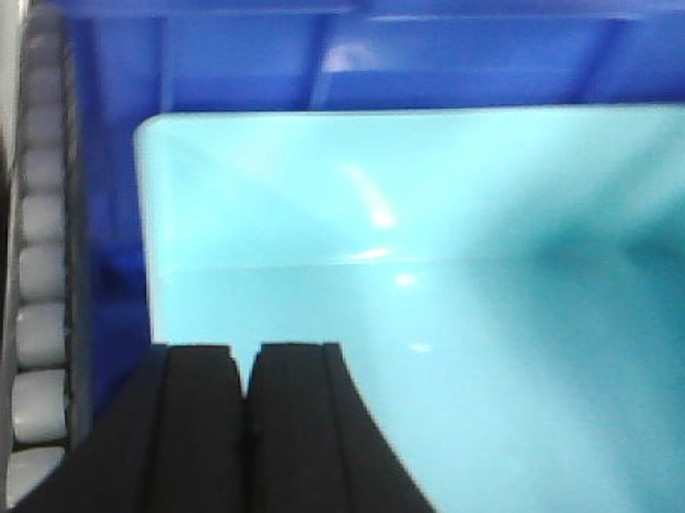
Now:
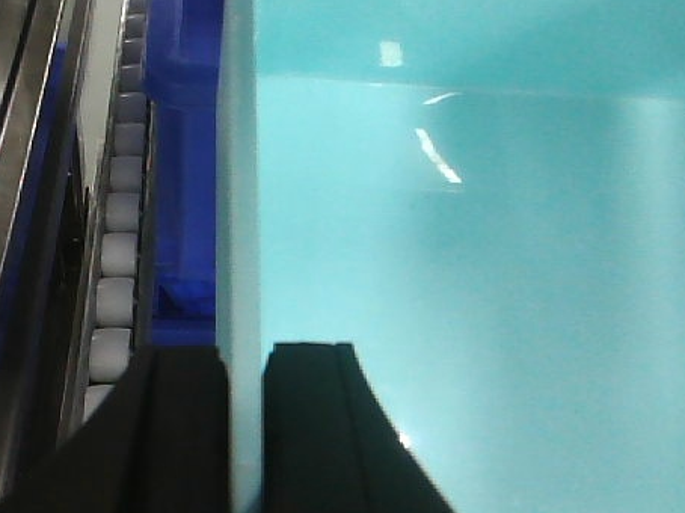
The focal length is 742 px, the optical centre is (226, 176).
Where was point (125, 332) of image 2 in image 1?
[52, 306]
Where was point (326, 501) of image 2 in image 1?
on the gripper
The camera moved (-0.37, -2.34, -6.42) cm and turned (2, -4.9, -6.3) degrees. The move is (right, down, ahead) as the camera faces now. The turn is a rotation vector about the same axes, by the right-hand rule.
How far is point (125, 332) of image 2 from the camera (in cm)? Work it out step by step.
Match in image 1: (52, 306)
Lens distortion: small
Without the rotation = (52, 306) rotated by (-2, 4.9, 6.3) degrees = (102, 314)
Disparity in x = 102 - 125 = -23 px
Pixels from centre = 102 - 226 = -124 px
Depth = (focal length * move right - pixels from centre * move ahead) / disparity = (742 * (-0.37) - (-124) * (-6.42)) / (-23) = (-274.54 - 796.08) / (-23) = -1070.62 / (-23) = 46.5 cm
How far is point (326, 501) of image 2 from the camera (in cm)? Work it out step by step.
Match in image 1: it moves with the camera, so can't triangulate
Estimated depth ≈ 7.8 cm
